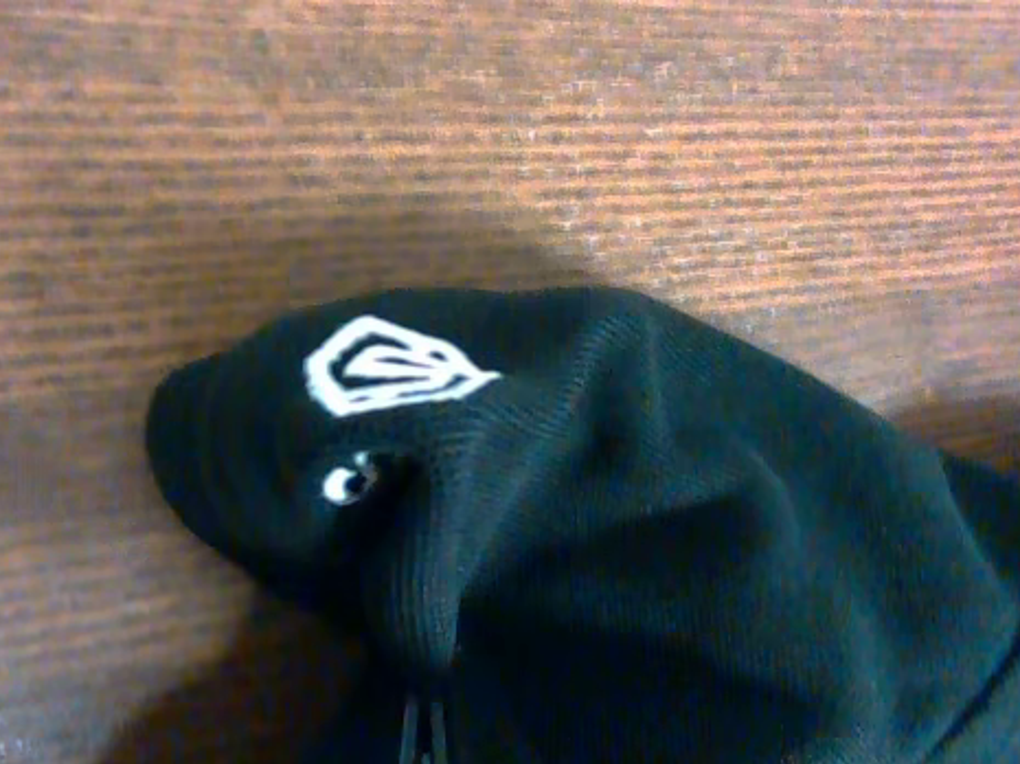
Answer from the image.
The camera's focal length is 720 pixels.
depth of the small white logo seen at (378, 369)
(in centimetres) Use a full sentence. Looking through the camera, the small white logo seen at (378, 369) is about 8.3 cm away.
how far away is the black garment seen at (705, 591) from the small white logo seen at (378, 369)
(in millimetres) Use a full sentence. The actual distance between the small white logo seen at (378, 369) and the black garment seen at (705, 591) is close to 57 mm.
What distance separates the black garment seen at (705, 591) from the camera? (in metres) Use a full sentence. Along the camera's viewing axis, the black garment seen at (705, 591) is 0.101 m out.
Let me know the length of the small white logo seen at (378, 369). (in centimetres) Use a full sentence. End to end, the small white logo seen at (378, 369) spans about 1.9 cm.
